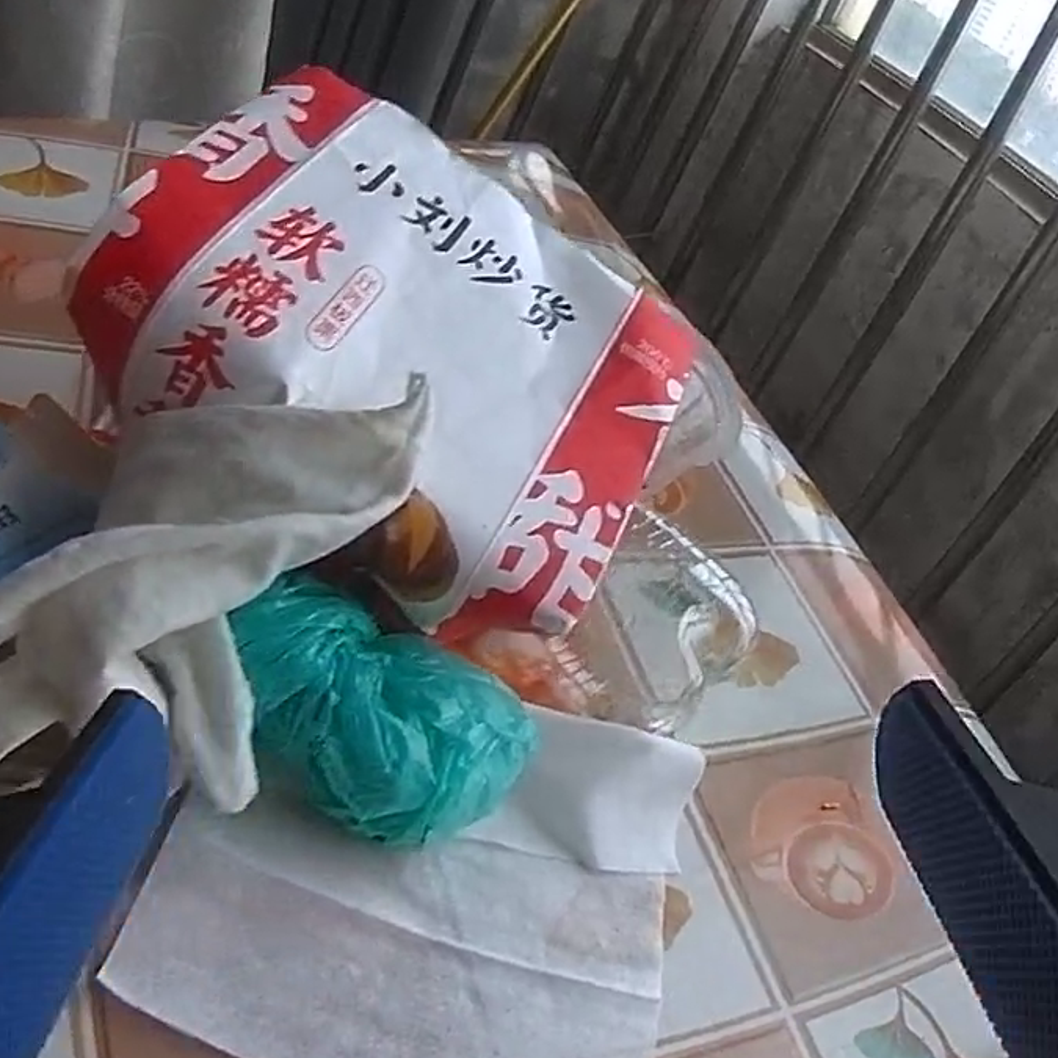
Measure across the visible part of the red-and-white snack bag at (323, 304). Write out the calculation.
Real size ~ 16.9 cm
Endpoints: (140, 177), (624, 514)
Apparent size = sqrt((624 - 140)**2 + (514 - 177)**2) = 590 px
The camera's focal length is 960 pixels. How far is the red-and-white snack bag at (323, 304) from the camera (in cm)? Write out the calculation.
Distance from the camera = focal length * real size / apparent size = 960 * 16.9 / 590 = 27.5 cm
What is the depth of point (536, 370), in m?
0.28
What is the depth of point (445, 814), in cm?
23.9
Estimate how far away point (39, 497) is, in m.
0.26
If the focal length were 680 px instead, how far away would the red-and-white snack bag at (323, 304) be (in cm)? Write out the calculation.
Distance from the camera = focal length * real size / apparent size = 680 * 16.9 / 590 = 19.5 cm
